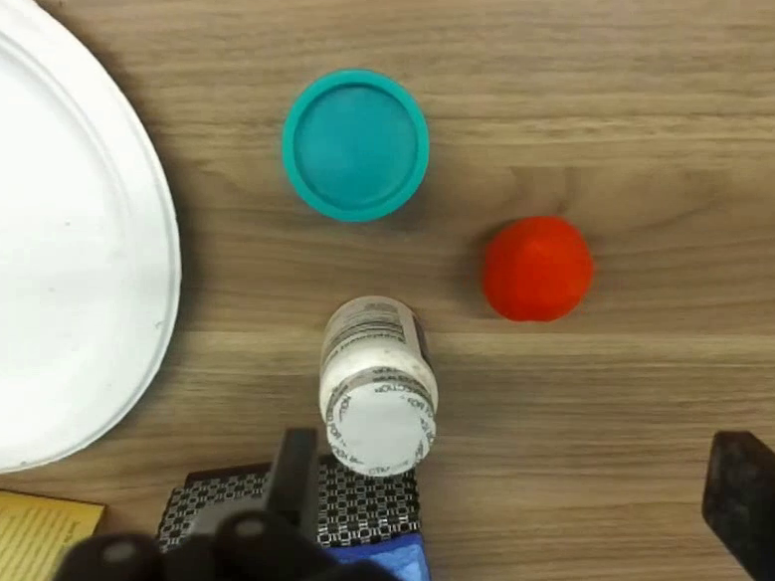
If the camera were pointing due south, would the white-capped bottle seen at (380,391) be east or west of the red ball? east
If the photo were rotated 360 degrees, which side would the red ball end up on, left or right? right
